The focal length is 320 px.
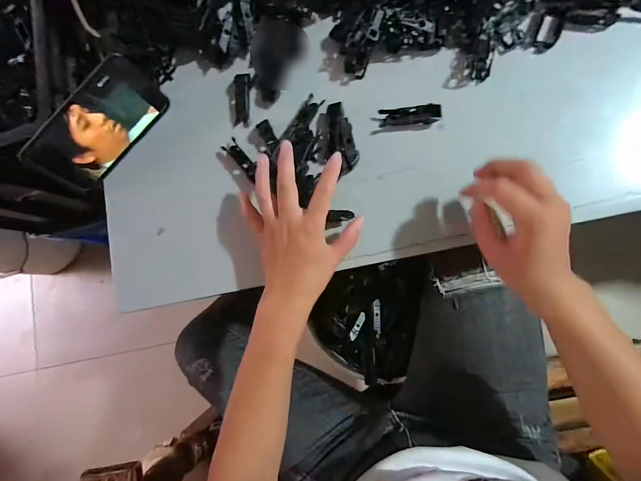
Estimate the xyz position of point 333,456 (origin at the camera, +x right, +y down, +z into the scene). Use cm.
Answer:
(1.8, 30.8, 45.0)

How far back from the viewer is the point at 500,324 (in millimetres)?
423

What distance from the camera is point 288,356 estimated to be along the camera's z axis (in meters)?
0.325

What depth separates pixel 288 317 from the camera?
1.033ft

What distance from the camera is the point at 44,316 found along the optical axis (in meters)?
1.087

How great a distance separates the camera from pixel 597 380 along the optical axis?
0.909ft

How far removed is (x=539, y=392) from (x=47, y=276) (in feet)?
4.464

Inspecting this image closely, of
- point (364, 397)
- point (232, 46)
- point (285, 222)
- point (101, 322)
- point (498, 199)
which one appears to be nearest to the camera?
point (498, 199)

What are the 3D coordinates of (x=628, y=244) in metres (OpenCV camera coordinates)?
(0.830, 0.012, 0.886)

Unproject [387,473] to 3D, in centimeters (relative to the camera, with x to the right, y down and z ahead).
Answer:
(7.5, 26.5, 36.0)

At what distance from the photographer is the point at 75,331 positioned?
3.966ft

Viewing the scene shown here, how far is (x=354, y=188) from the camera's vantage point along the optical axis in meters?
0.664

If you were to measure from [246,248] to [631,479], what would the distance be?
1.363 ft

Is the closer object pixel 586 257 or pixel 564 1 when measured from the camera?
pixel 564 1

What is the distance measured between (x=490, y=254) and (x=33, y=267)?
1.242 meters

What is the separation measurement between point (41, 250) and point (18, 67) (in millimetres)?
718

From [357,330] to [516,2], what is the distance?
0.486m

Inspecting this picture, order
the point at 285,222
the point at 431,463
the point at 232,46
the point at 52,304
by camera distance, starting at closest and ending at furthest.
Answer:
the point at 285,222 < the point at 431,463 < the point at 232,46 < the point at 52,304

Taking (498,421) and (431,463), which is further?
(498,421)

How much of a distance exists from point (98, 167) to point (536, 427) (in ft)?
2.134

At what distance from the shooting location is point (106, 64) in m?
0.361

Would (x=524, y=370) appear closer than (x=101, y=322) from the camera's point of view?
Yes

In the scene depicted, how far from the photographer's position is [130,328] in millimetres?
1399
